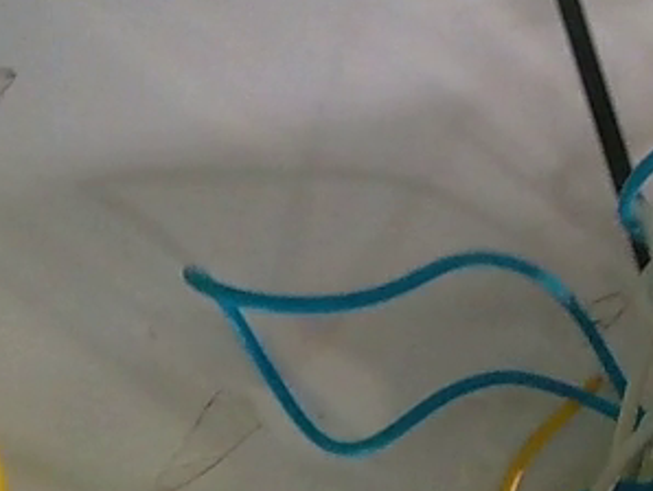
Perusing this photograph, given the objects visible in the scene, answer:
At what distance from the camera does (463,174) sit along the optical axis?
0.396 feet

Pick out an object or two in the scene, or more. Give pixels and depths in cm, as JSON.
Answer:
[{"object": "white tiled table", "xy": [202, 42], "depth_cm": 11.9}]

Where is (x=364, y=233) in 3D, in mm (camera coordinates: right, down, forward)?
(5, -2, 119)

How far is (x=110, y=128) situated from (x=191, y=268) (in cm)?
2.2

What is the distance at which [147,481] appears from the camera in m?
0.117

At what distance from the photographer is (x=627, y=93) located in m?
0.123

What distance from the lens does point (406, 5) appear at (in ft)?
0.398

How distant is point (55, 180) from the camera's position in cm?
11.8

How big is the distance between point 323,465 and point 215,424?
15mm

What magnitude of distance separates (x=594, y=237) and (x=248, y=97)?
5.3 cm

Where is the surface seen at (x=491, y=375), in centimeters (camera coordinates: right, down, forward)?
(2.3, 1.8, 12.0)

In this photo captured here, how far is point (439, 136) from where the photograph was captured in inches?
4.75

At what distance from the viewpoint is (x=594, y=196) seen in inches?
4.79

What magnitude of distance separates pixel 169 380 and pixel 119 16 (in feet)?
0.161

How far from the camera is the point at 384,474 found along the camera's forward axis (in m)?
0.118
